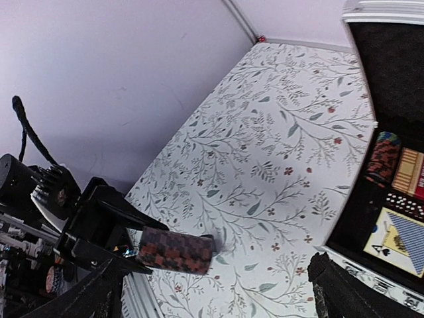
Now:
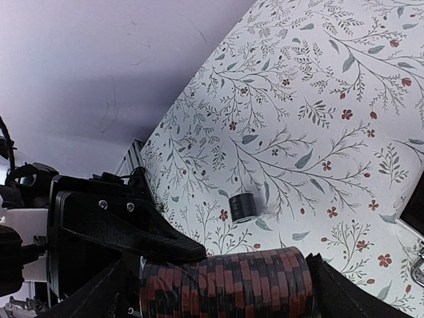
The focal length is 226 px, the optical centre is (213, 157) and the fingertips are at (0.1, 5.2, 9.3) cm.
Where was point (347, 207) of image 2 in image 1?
[287, 242]
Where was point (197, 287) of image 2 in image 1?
[163, 257]
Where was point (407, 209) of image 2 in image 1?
[331, 237]
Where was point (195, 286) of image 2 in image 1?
[161, 256]
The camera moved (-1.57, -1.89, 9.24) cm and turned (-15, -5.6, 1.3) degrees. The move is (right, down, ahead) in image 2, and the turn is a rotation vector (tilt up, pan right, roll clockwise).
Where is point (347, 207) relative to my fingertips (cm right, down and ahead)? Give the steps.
Same point in image 1: (287, 242)
Lens distortion: too large to triangulate
Depth by eye ≈ 24.2 cm
Right of the camera ≈ 16.7 cm
Down from the camera ≈ 6.1 cm
Offset = (right, down, depth) − fingertips = (16.7, 6.1, 24.2) − (0.1, 5.2, 9.3) = (16.6, 0.9, 14.9) cm
Is that point where the fingertips would close? no
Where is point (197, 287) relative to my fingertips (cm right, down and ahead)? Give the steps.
Same point in image 1: (163, 257)
Lens distortion: large, but it has little effect on this depth
With the camera's turn undone = (163, 257) rotated by (15, 5.6, -1.3) degrees = (190, 192)
Shift in y = 192 − 287 = -95 px
Pixels from centre = 192 − 157 = 35 px
Depth = (focal length × move down − pixels from centre × move ahead) ÷ shift = (226 × (-1.89) − 35 × 9.24) ÷ (-95) = (-427.14 − 323.4) ÷ (-95) = -750.54 ÷ (-95) = 7.9 cm
Right of the camera ≈ -0.6 cm
Down from the camera ≈ 5.1 cm
Offset = (right, down, depth) − fingertips = (-0.6, 5.1, 7.9) − (0.1, 5.2, 9.3) = (-0.7, -0.1, -1.4) cm
Is that point where the fingertips would close? yes
